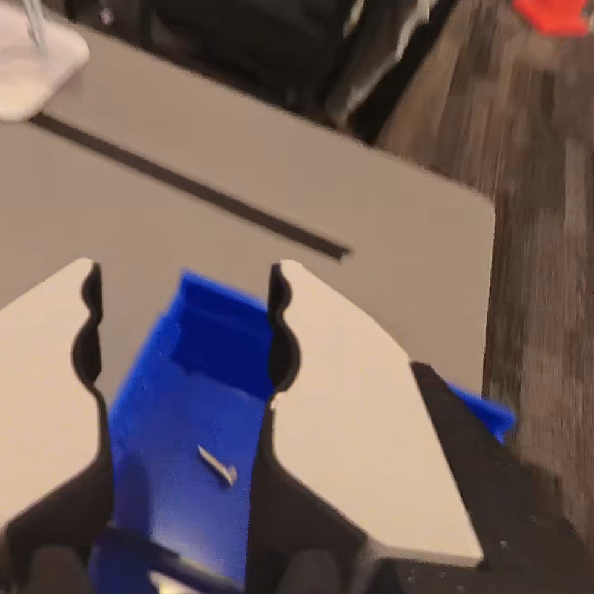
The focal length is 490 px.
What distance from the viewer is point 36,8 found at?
45.3 centimetres

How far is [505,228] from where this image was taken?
1.850 metres

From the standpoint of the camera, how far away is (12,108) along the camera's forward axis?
17.28 inches

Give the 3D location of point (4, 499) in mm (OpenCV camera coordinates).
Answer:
(-39, 27, 58)

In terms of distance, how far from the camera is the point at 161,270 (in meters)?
0.407

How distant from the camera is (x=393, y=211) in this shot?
1.800ft

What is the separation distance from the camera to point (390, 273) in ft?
1.628

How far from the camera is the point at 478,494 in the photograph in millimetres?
75

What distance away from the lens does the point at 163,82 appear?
1.778 feet

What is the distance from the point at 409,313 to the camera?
0.478 m
